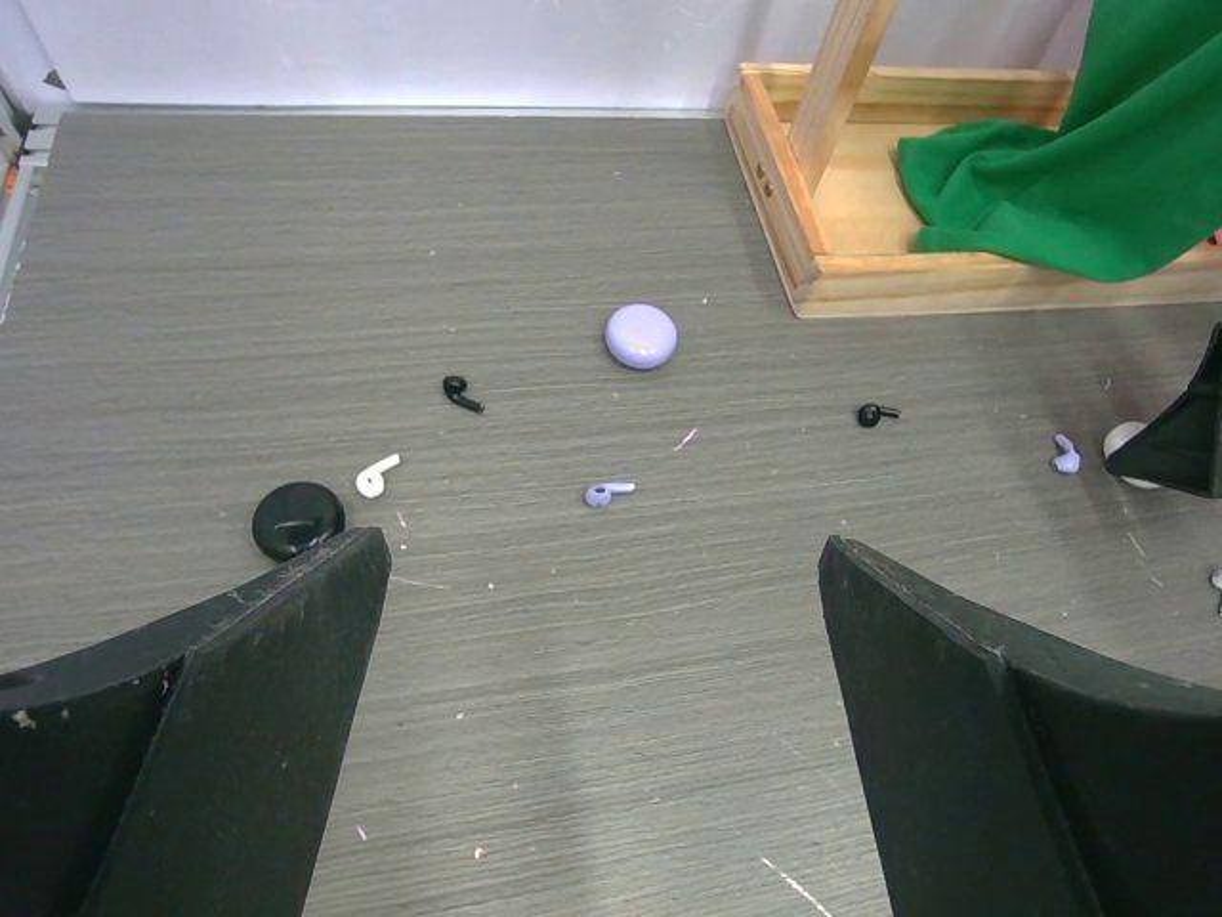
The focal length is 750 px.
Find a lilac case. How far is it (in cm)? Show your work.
Position in the image: (640, 335)
Endpoints: (604, 337), (676, 337)
Size in pixels = 676 - 604 = 72 px
Real size ~ 4.9 cm
Distance = focal length * real size / size in pixels = 750 * 4.9 / 72 = 51.0 cm
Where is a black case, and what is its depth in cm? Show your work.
Position in the image: (298, 522)
Endpoints: (255, 537), (335, 497)
Size in pixels = sqrt((335 - 255)**2 + (537 - 497)**2) = 89 px
Real size ~ 4.6 cm
Distance = focal length * real size / size in pixels = 750 * 4.6 / 89 = 38.8 cm
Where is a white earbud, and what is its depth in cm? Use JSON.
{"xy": [377, 472], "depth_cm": 44.3}
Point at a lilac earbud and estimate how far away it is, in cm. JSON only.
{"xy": [608, 493], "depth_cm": 45.3}
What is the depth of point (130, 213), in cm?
52.2
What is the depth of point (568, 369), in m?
0.506
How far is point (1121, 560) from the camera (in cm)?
49.0
